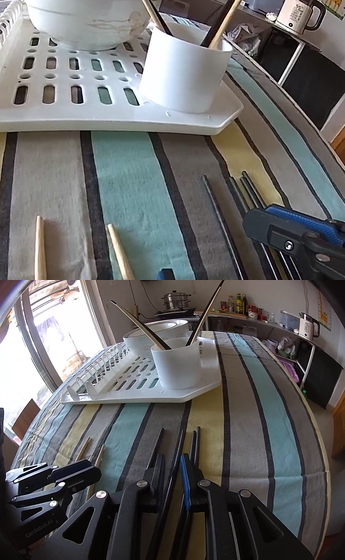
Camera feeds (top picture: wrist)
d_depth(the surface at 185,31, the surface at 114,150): 6cm
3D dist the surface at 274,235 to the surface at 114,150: 11cm
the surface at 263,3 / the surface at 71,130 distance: 149cm
